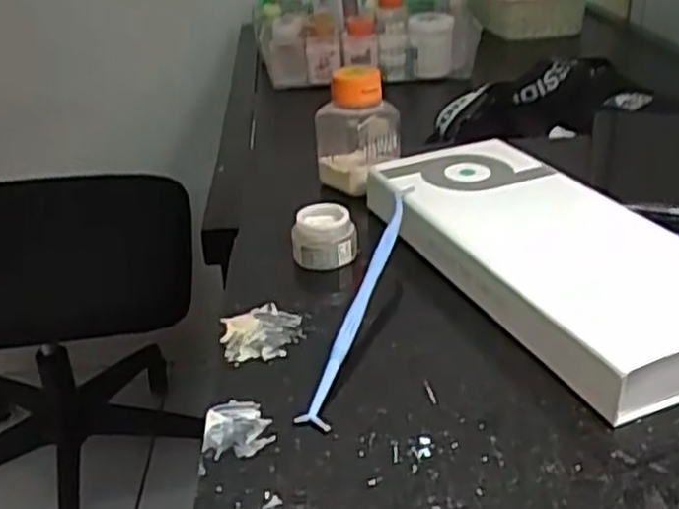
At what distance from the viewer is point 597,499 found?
0.833ft

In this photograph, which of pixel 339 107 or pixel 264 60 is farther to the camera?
pixel 264 60

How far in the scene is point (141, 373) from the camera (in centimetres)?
156.5

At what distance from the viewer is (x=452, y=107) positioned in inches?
24.85

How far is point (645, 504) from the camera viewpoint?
251mm

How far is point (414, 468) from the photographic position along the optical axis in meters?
0.27

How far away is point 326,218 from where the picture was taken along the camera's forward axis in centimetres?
40.6

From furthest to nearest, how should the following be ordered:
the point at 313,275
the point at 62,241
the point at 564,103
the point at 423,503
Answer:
the point at 62,241, the point at 564,103, the point at 313,275, the point at 423,503

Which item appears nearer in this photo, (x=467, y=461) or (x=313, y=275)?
(x=467, y=461)

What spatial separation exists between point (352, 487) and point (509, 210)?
8.27 inches

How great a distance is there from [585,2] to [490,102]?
21.17 inches

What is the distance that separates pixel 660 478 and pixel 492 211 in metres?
0.19

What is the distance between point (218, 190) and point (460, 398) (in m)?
0.54

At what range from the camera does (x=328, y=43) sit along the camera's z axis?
92.9 cm

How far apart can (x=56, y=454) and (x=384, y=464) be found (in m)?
1.21

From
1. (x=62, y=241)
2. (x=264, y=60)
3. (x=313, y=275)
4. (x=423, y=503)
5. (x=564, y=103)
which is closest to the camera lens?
(x=423, y=503)

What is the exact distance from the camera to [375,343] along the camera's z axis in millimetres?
349

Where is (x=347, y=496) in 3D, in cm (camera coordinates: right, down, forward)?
(0.3, 8.0, 26.0)

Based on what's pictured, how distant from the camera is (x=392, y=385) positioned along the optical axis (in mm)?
313

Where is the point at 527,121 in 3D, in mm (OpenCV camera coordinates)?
(156, -110, 649)

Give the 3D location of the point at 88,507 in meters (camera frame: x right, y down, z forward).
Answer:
(-0.417, 0.421, 1.309)

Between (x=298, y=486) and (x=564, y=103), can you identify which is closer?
(x=298, y=486)

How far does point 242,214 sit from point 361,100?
0.43 metres
